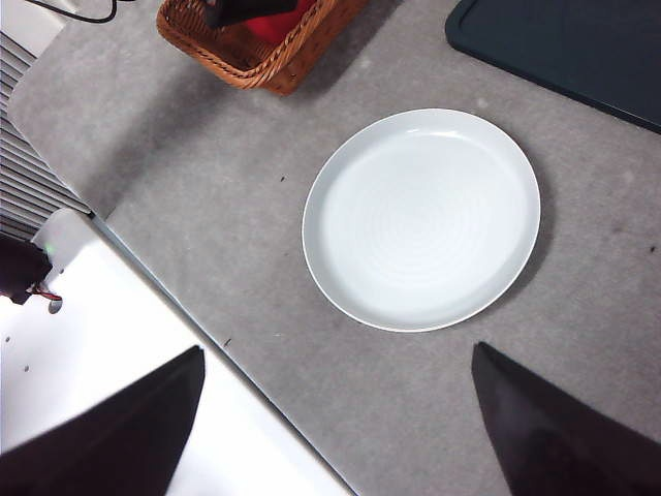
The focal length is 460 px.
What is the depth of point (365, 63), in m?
0.450
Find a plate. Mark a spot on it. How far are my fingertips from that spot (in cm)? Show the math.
Where the fingertips would meet: at (342, 358), depth ≈ 12.3 cm
Plate: at (420, 216), depth ≈ 37.4 cm
Forward = object depth - fingertip depth = 37.4 - 12.3 = 25.1 cm
Right of the fingertips ≈ 6.5 cm
Down from the fingertips ≈ -5.4 cm
Straight-line distance = sqrt(forward^2 + right^2 + down^2) = sqrt(25.1^2 + 6.5^2 + (-5.4)^2) = 26.5 cm
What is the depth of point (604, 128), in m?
0.346
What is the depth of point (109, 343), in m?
0.455
